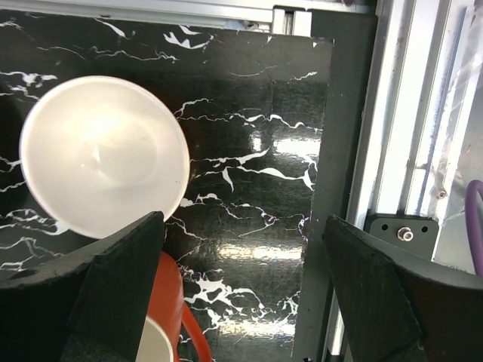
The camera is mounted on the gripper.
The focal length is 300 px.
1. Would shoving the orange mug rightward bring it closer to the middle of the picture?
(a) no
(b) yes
(b) yes
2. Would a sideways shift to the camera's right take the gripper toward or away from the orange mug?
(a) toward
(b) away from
(b) away from
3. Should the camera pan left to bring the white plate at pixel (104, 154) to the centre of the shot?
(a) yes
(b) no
(a) yes
